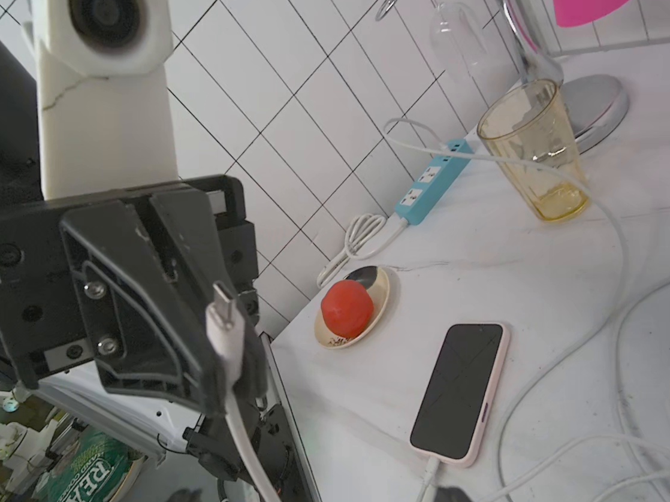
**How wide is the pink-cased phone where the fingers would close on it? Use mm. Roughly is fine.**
Around 73 mm

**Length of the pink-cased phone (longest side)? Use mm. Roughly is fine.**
Around 149 mm

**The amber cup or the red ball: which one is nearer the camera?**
The amber cup

